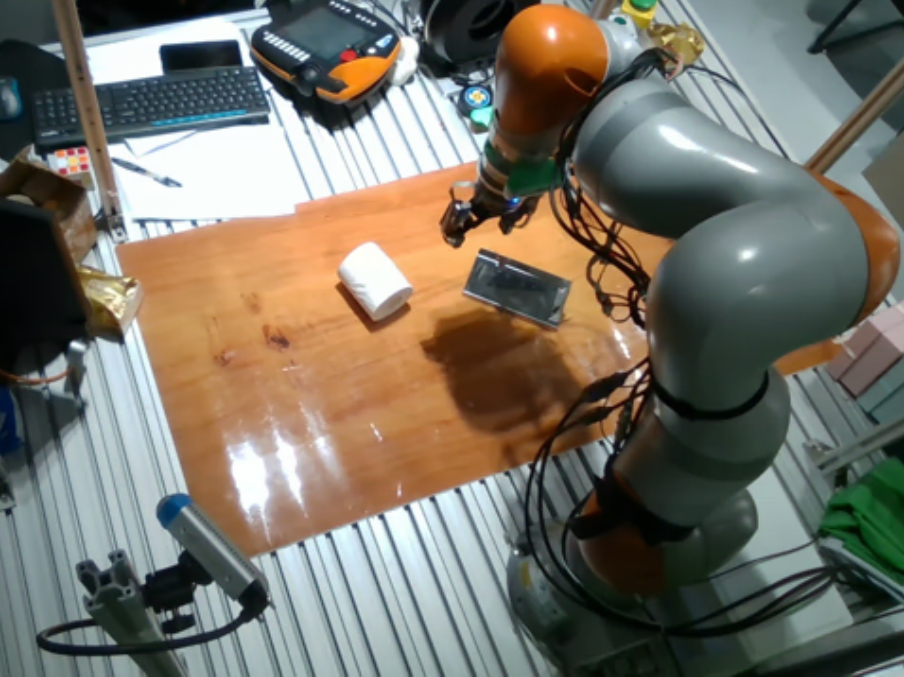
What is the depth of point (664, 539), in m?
0.917
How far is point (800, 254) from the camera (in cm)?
70.1
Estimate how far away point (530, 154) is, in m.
1.090
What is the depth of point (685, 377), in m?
0.769
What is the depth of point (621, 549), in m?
0.943
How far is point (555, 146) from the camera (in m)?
1.083
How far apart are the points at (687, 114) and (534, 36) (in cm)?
20.7
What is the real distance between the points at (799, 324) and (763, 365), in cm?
5.4
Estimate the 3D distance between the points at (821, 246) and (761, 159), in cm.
12.9
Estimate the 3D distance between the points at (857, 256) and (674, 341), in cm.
15.8
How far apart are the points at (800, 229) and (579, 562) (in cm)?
46.2
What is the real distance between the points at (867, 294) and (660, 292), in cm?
16.4
